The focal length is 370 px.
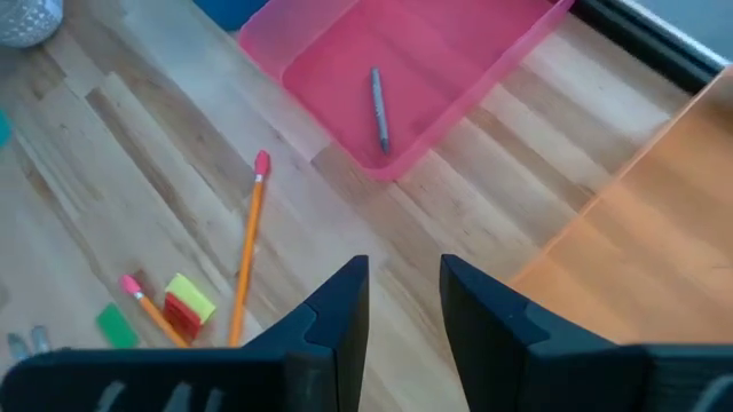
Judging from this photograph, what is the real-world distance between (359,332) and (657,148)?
1.136ft

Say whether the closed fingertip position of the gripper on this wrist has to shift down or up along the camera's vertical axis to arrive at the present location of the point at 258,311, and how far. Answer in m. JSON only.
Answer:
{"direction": "down", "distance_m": 0.074}

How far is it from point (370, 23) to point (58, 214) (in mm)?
382

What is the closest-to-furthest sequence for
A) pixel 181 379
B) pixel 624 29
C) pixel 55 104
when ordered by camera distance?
1. pixel 181 379
2. pixel 624 29
3. pixel 55 104

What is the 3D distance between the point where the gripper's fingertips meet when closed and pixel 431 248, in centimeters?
21.7

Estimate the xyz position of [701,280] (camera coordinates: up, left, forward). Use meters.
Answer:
(-0.057, -0.256, 0.289)

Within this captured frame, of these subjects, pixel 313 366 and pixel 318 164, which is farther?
pixel 318 164

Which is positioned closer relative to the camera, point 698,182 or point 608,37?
point 698,182

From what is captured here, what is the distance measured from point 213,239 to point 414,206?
19.3cm

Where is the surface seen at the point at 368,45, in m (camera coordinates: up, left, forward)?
(0.162, 0.007, 0.369)

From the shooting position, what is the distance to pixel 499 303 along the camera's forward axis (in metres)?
0.074

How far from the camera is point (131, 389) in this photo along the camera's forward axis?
0.035 meters

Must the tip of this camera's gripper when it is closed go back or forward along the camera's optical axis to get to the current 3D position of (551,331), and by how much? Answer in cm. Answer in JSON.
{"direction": "back", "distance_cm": 4.6}

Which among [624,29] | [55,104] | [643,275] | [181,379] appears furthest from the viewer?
[55,104]

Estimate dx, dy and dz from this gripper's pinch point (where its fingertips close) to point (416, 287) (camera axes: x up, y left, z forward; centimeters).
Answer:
(-5.0, -2.5, 20.8)

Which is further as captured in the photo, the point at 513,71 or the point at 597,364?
the point at 513,71

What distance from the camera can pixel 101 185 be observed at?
38.7 cm

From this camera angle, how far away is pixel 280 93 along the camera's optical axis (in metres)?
0.375

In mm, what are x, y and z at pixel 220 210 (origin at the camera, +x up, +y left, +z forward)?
(-2, 150, 359)

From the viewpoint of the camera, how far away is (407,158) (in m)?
0.338

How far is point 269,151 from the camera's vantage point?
0.364 meters

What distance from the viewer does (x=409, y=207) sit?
0.331 m

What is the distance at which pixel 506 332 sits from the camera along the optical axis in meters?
0.065

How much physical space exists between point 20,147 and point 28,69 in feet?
0.322

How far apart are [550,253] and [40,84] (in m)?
0.578

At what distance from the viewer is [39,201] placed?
39.5cm

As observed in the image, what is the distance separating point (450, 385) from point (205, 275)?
0.239m
